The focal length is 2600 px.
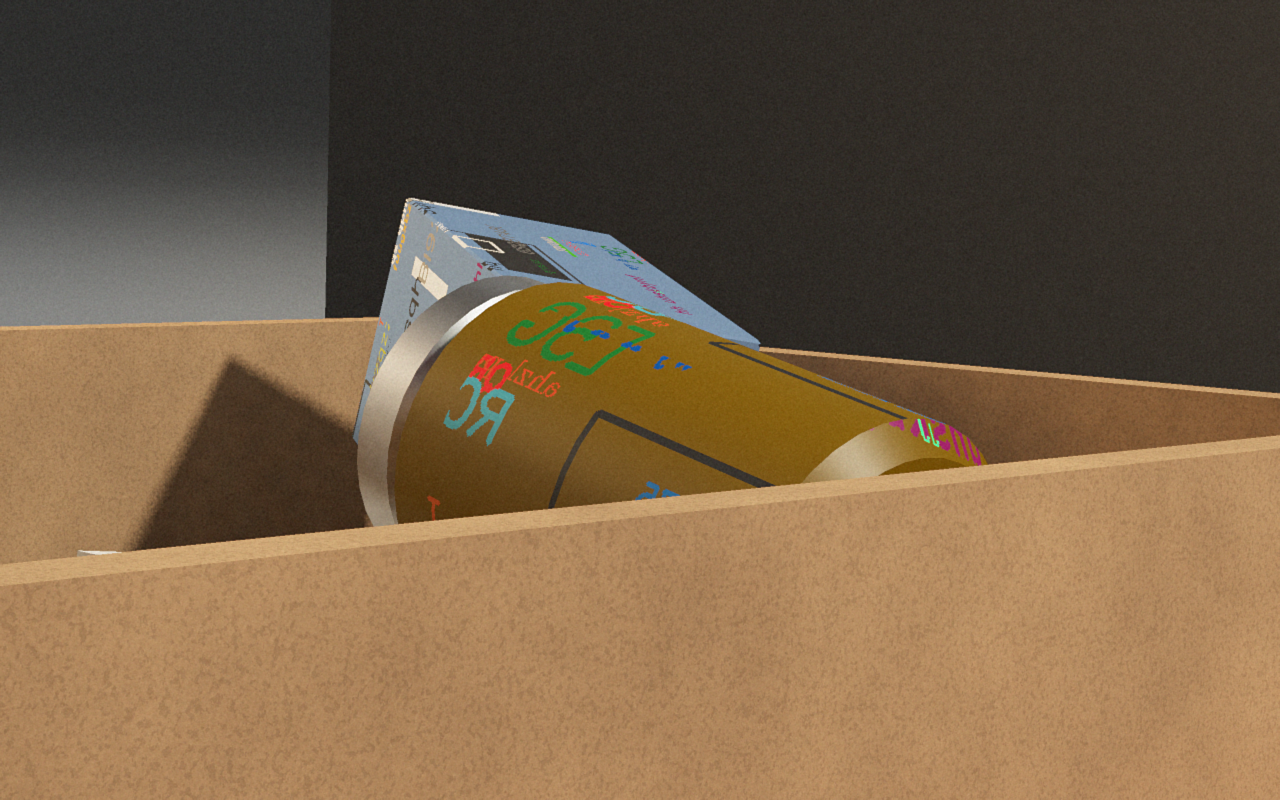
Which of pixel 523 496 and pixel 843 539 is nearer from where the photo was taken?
pixel 843 539

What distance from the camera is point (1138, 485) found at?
0.480 metres

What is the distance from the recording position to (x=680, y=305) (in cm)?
69.2

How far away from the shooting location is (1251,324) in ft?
14.028

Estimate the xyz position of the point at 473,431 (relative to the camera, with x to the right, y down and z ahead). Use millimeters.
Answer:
(-34, 7, 538)

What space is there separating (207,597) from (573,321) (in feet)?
0.747

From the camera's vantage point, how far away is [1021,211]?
460.9 centimetres

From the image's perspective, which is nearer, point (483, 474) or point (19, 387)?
point (483, 474)

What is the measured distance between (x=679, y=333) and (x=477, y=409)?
45 mm

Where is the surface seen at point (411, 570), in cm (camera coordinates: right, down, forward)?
(-3.1, 2.3, 35.1)

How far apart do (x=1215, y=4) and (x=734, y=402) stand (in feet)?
13.000

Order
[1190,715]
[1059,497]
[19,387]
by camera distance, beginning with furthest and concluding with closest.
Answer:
[19,387] > [1190,715] > [1059,497]

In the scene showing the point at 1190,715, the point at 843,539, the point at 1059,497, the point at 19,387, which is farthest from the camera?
the point at 19,387

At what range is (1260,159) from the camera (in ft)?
13.948

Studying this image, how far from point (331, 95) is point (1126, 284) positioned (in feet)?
7.488

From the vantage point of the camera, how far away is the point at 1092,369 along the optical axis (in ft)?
14.798

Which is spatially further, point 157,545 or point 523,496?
point 157,545

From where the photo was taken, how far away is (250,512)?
32.23 inches

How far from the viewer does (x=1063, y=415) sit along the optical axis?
2.250 feet

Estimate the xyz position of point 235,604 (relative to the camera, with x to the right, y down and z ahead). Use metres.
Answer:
(-0.051, 0.026, 0.330)

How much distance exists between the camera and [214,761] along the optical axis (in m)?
0.330

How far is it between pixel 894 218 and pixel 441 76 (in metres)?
1.359

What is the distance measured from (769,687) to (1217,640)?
13.4 centimetres
